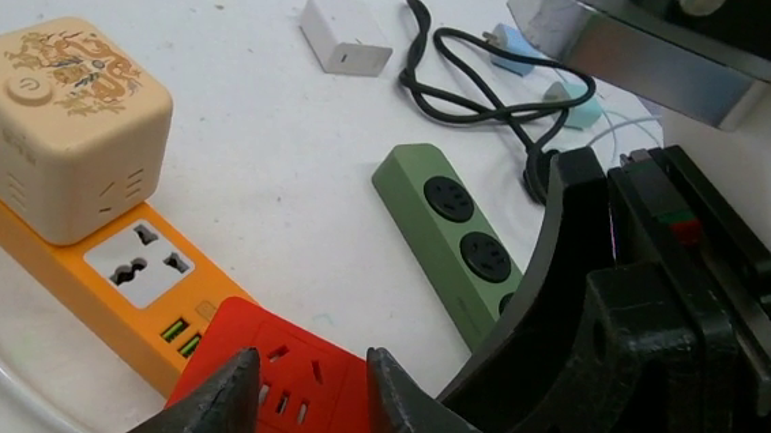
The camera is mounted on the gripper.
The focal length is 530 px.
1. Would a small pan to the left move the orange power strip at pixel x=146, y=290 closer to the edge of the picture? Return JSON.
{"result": "no"}
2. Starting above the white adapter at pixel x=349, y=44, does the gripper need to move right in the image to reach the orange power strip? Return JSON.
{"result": "no"}
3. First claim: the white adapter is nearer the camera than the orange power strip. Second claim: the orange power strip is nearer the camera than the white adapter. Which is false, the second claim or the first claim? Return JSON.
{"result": "the first claim"}
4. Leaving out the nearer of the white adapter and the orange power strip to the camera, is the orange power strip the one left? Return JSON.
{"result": "no"}
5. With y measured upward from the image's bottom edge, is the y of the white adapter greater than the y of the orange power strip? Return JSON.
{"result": "yes"}
